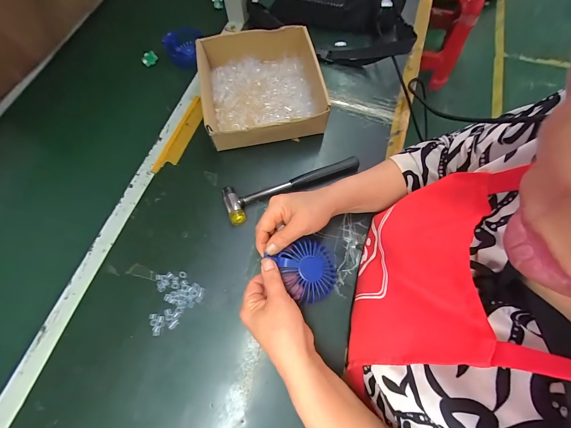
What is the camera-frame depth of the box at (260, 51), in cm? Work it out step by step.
Opposite edges: (200, 95), (323, 76)
True size across the line of sight ≈ 23.0 cm
Apparent size = √((323 - 200)² + (95 - 76)²) = 124 px
Focal length ≈ 250 px
Depth = focal length × true size / apparent size = 250 × 23.0 / 124 = 46.4 cm
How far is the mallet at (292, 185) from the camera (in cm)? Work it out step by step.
Opposite edges: (224, 202), (357, 170)
True size across the line of sight ≈ 23.3 cm
Apparent size = √((357 - 224)² + (202 - 170)²) = 137 px
Depth = focal length × true size / apparent size = 250 × 23.3 / 137 = 42.5 cm
